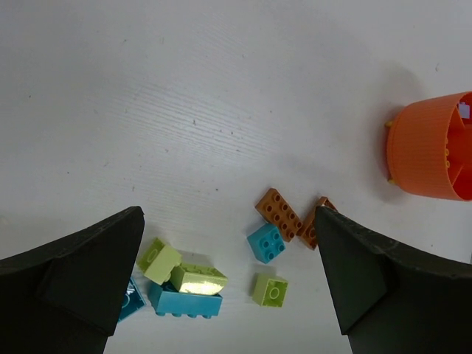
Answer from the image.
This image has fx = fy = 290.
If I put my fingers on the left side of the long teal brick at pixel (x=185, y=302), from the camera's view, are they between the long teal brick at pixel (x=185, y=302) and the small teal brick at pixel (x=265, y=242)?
no
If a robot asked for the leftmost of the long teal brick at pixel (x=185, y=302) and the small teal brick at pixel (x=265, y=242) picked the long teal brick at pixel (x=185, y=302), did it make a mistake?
no
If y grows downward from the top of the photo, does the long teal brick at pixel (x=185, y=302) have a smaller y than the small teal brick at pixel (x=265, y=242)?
no
